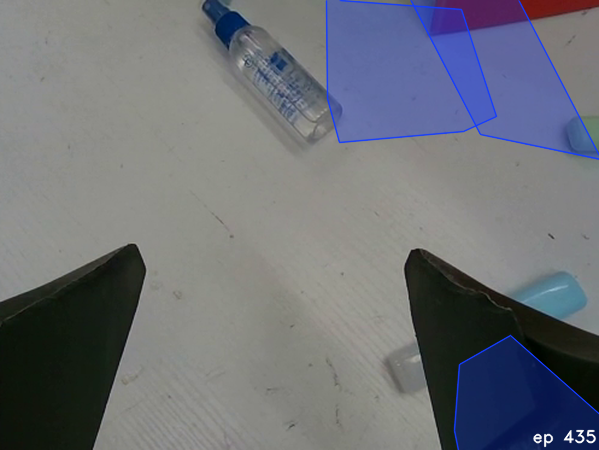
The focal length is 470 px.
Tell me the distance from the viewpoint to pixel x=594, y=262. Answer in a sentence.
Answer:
Judging by eye, pixel x=594, y=262 is 0.29 metres from the camera.
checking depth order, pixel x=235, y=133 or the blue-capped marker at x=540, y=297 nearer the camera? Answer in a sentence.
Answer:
Pixel x=235, y=133 and the blue-capped marker at x=540, y=297 differ in depth, and the closer of them is the blue-capped marker at x=540, y=297.
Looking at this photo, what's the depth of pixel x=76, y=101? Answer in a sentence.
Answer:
Relative to the camera, pixel x=76, y=101 sits at a depth of 0.33 metres.
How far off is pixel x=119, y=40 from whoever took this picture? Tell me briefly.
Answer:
The camera is separated from pixel x=119, y=40 by 0.34 metres.
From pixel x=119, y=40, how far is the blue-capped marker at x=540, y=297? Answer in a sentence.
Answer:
The straight-line distance between pixel x=119, y=40 and the blue-capped marker at x=540, y=297 is 0.33 metres.
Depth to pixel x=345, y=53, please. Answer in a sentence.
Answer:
The estimated depth of pixel x=345, y=53 from the camera is 0.34 metres.
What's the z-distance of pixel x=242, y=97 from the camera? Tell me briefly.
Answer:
The distance between the lens and pixel x=242, y=97 is 0.33 metres.
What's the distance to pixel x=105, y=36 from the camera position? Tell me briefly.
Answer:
Looking through the camera, pixel x=105, y=36 is about 0.34 metres away.
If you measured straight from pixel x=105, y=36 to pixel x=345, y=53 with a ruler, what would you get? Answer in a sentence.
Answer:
A string stretched from pixel x=105, y=36 to pixel x=345, y=53 would measure 0.18 metres.
